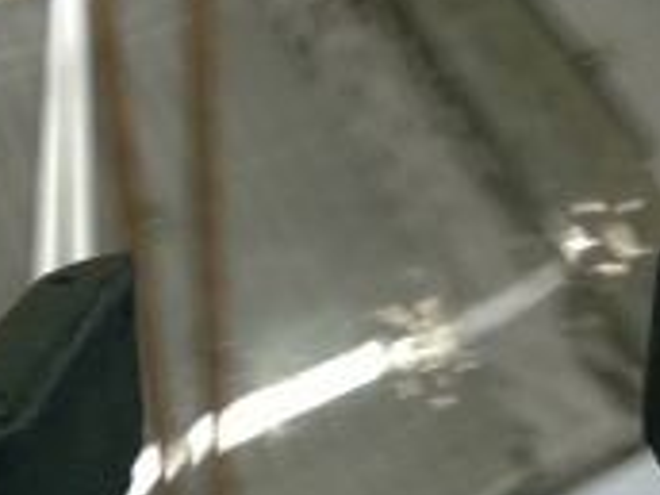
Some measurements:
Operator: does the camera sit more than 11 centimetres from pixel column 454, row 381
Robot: yes
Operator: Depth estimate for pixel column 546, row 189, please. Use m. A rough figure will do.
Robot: It's roughly 0.26 metres from the lens.
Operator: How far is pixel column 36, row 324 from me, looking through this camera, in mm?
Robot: It's about 83 millimetres away.
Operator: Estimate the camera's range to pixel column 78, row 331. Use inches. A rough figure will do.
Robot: The depth is 3 inches.
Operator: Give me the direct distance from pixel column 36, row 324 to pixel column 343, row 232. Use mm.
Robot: Best guess: 197 millimetres.
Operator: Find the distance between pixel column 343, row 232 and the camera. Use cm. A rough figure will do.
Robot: Roughly 28 centimetres from the viewpoint.
